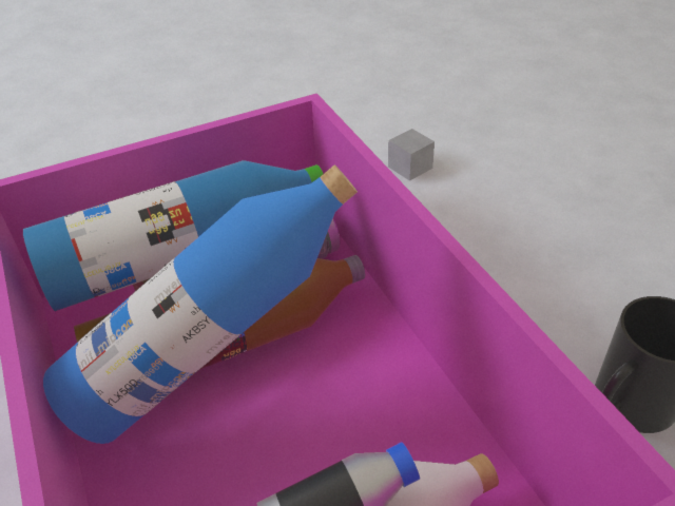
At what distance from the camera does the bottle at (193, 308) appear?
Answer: 54.7 cm
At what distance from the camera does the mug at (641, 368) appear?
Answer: 61.3 cm
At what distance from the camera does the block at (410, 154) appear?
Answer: 95.0 cm
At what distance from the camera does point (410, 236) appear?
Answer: 68.9 cm
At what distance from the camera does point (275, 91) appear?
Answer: 118.5 cm
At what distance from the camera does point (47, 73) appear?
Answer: 126.3 cm
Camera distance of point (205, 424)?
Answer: 68.6 cm
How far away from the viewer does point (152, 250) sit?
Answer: 67.3 cm
